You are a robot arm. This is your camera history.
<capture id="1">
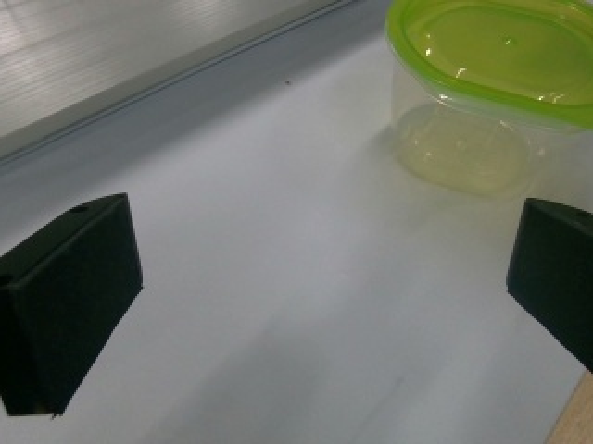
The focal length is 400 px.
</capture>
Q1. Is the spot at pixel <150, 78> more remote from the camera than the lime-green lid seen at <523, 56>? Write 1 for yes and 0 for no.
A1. 1

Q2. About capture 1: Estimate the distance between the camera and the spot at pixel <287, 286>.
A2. 0.161 m

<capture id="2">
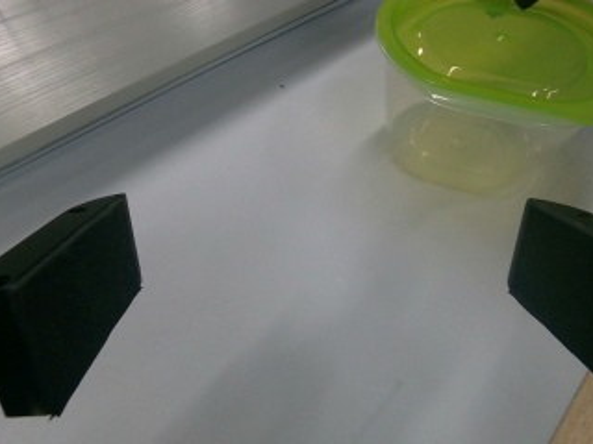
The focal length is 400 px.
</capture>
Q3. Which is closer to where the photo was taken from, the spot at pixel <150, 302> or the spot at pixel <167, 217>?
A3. The spot at pixel <150, 302>

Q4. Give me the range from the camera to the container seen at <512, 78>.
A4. 0.151 m

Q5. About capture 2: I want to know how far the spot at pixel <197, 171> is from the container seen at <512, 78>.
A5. 0.142 m

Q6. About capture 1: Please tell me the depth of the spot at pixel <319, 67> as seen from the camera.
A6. 0.254 m

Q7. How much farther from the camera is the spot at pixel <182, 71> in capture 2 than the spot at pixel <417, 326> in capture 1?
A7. 0.080 m

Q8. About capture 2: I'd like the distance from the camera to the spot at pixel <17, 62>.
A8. 0.229 m

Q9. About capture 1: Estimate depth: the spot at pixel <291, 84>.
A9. 0.242 m

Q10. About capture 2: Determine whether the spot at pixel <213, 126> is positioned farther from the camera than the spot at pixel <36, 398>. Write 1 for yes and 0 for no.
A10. 1

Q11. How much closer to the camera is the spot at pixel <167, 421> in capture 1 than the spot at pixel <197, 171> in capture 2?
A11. 0.069 m

